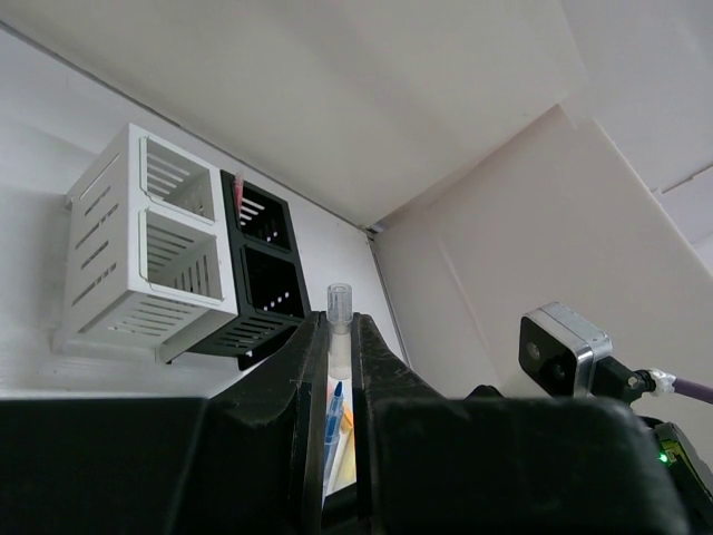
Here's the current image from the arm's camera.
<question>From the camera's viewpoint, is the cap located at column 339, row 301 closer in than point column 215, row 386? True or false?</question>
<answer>True</answer>
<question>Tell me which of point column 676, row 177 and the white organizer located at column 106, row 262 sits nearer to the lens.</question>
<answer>The white organizer located at column 106, row 262</answer>
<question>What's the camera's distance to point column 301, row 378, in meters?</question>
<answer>0.088 m</answer>
